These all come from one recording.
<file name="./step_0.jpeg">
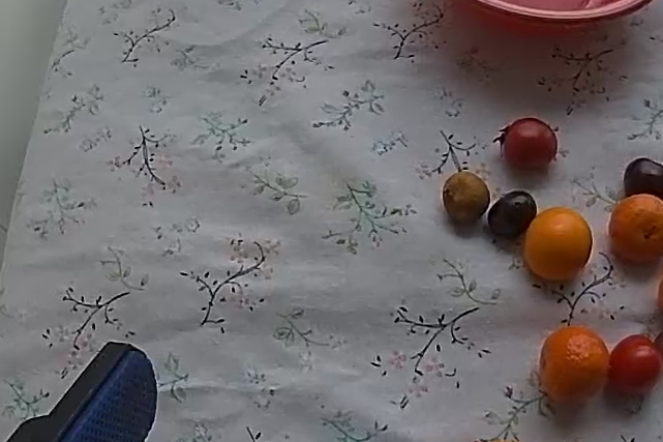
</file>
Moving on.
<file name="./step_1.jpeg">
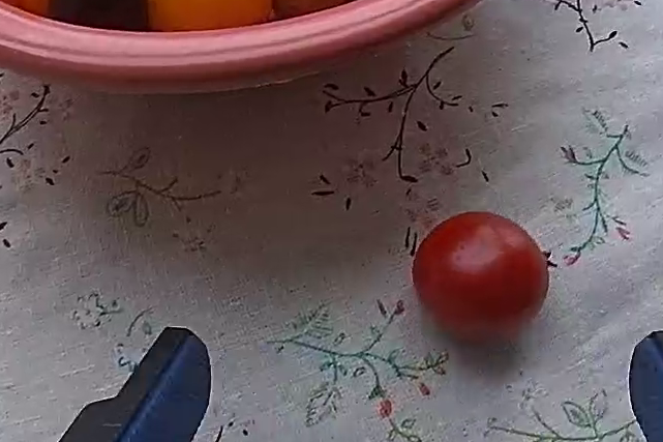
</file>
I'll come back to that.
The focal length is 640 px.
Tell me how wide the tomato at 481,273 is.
about 32 millimeters
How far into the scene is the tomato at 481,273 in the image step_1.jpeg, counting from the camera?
about 143 millimeters
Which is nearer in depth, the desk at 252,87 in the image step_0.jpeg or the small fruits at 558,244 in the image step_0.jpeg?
the small fruits
